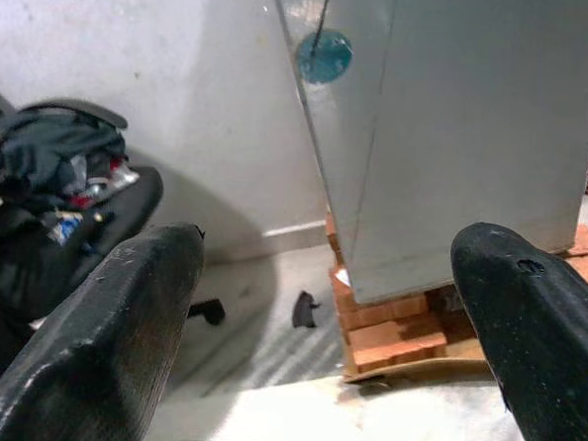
Q1. Which is closer: pixel (25, 181), pixel (197, 380)?
A1. Pixel (25, 181).

Q2. Along the viewing direction, how far away is pixel (498, 344)? Don't use digits.
A2. Eight centimetres.

Q3. From the camera, how far is pixel (215, 386)? Don't use digits.
A3. One hundred one centimetres.

